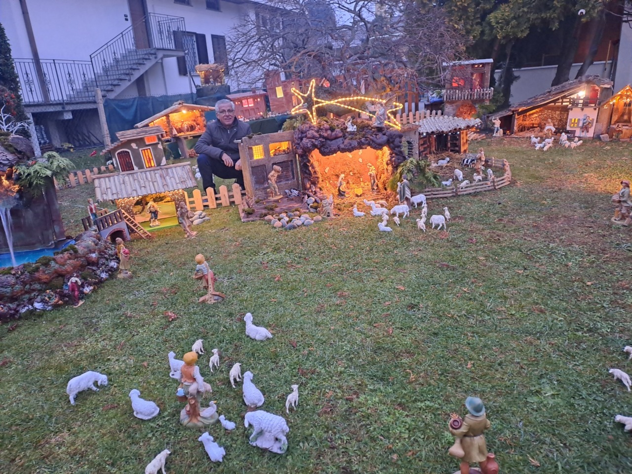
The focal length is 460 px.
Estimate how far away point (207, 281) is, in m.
2.534
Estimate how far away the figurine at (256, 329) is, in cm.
223.1
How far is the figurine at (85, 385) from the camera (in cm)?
191.7
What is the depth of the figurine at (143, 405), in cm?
161.2
